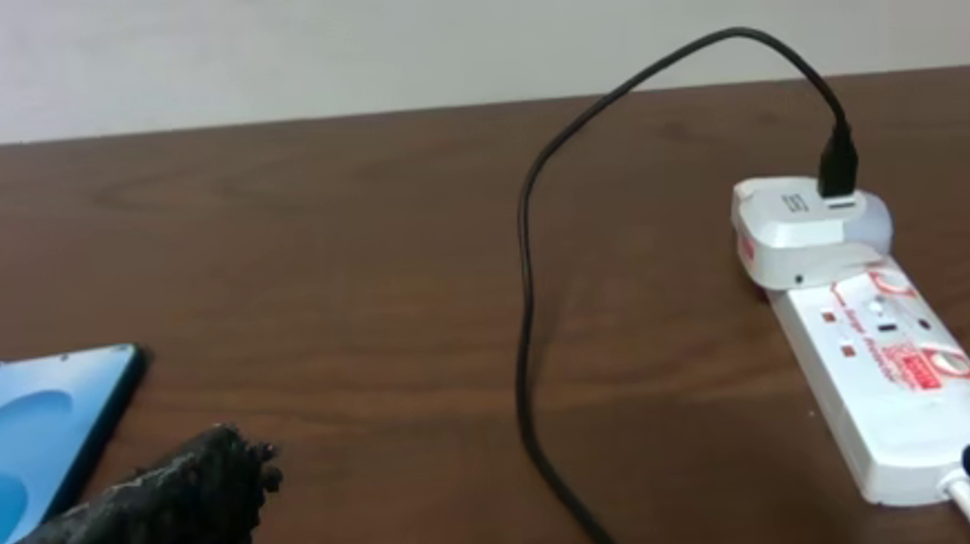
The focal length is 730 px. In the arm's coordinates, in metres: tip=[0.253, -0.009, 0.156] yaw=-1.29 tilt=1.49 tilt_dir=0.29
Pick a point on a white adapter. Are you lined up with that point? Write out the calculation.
White adapter: pixel (788, 228)
Where the gripper would land, going straight down: below the picture
Gap right in the picture: about 0.089 m
Gap up in the picture: about 0.229 m
Picture right, in the arm's axes = (cos(yaw), sin(yaw)) = (cos(-1.29), sin(-1.29)) = (0.277, -0.961)
Picture up, in the arm's axes = (-sin(yaw), cos(yaw)) = (0.961, 0.277)
Move = gap right * picture right + gap up * picture up = 0.089 * (0.277, -0.961) + 0.229 * (0.961, 0.277) = (0.245, -0.022) m
New position = tip + move = (0.253, -0.009) + (0.245, -0.022) = (0.498, -0.031) m
Length of the move = sqrt(0.245^2 + (-0.022)^2) = 0.246 m
Lined up (within 0.02 m)? 0.246 >= 0.02, so no
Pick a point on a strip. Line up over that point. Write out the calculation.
Strip: pixel (879, 373)
Where the gripper would land, going straight down: below the picture
Gap right in the picture: about 0.115 m
Gap up in the picture: about 0.163 m
Picture right, in the arm's axes = (cos(yaw), sin(yaw)) = (cos(-1.29), sin(-1.29)) = (0.277, -0.961)
Picture up, in the arm's axes = (-sin(yaw), cos(yaw)) = (0.961, 0.277)
Move = gap right * picture right + gap up * picture up = 0.115 * (0.277, -0.961) + 0.163 * (0.961, 0.277) = (0.188, -0.065) m
New position = tip + move = (0.253, -0.009) + (0.188, -0.065) = (0.441, -0.074) m
Length of the move = sqrt(0.188^2 + (-0.065)^2) = 0.199 m
Lined up before moving (within 0.02 m)? 0.199 >= 0.02, so no
